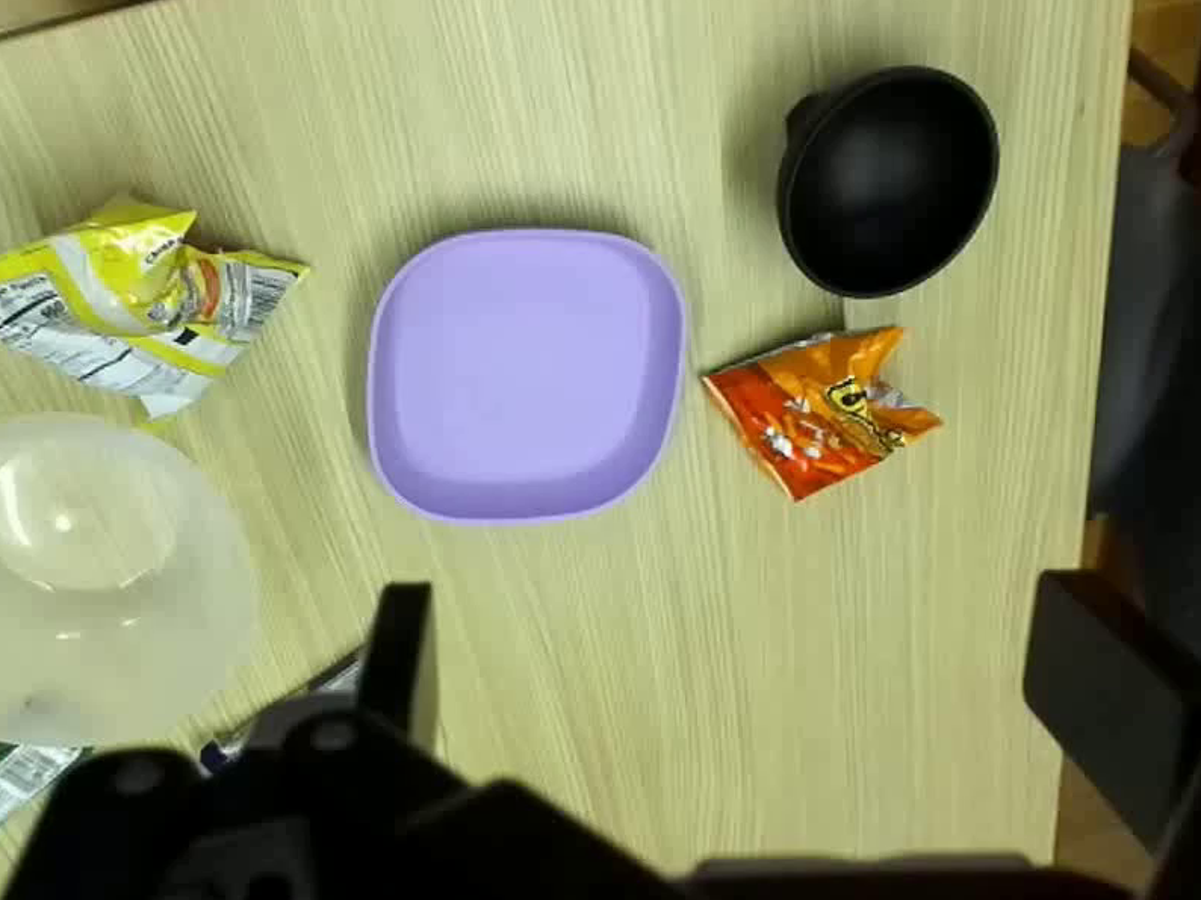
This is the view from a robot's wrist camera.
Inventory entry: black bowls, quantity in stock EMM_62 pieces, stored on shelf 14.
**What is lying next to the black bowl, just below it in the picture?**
A crumpled orange snack bag is lying next to the black bowl.

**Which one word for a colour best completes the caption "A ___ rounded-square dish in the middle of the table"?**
Purple

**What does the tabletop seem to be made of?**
The tabletop seems to be made of wood or a wood-look laminate.

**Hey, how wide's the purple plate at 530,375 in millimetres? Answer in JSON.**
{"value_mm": 187}

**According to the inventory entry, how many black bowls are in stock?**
The entry lists EMM_62 pieces in stock.

